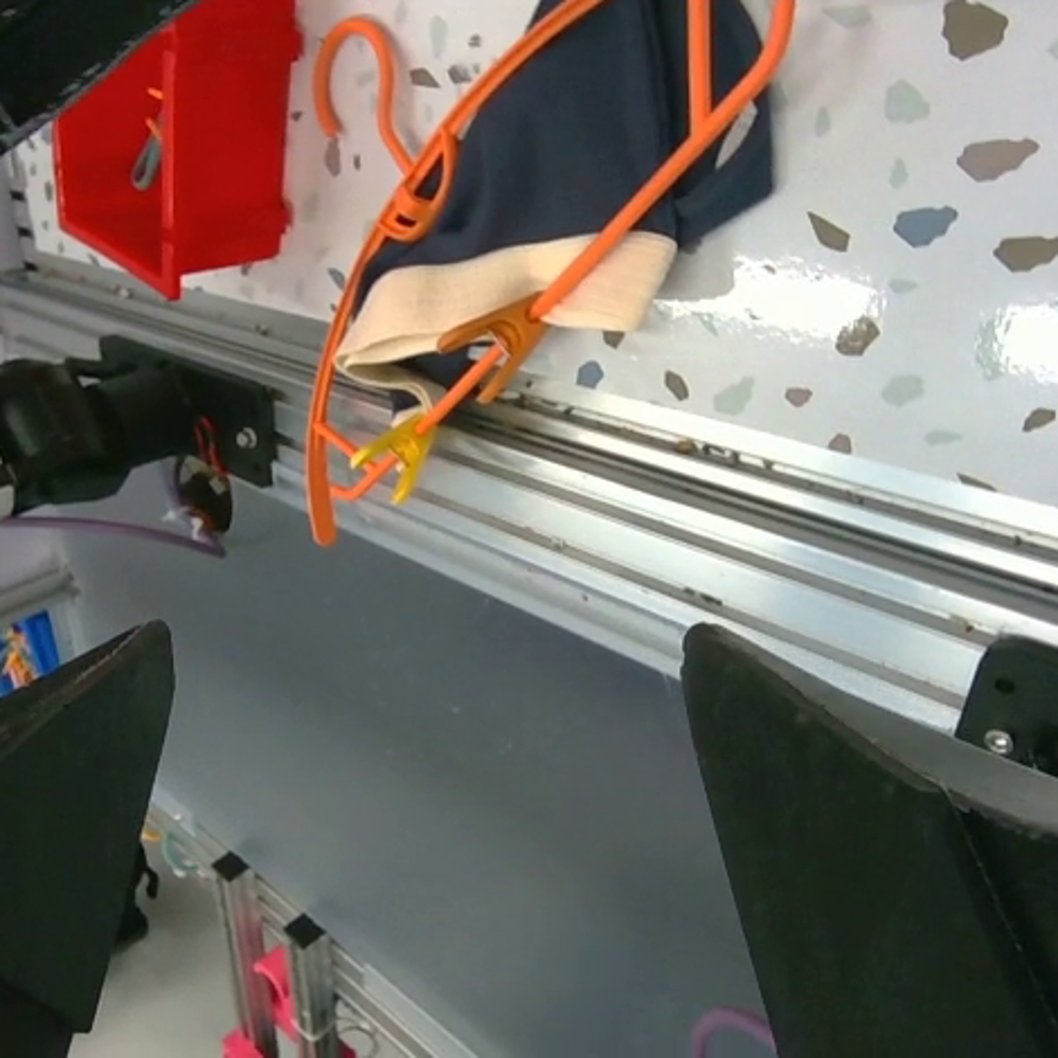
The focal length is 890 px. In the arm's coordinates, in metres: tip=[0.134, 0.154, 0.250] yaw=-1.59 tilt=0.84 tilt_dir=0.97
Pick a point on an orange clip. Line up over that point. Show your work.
Orange clip: at (514, 327)
Where the gripper would land: (901, 359)
Error right in the picture ≈ -0.142 m
Error up in the picture ≈ -0.006 m (as if seen from straight overhead; perspective puts the point's pixel above the landing spot)
Picture right, in the arm's axes = (cos(yaw), sin(yaw)) = (cos(-1.59), sin(-1.59)) = (-0.019, -1.000)
Picture up, in the arm's axes = (-sin(yaw), cos(yaw)) = (1.000, -0.019)
Move = error right × picture right + error up × picture up = -0.142 × (-0.019, -1.000) + (-0.006) × (1.000, -0.019) = (-0.003, 0.142) m
New position = tip + move = (0.134, 0.154) + (-0.003, 0.142) = (0.131, 0.296) m
Distance to move = √((-0.003)² + 0.142²) = 0.142 m
Already lined up (within 0.02 m)? 0.142 ≥ 0.02, so no
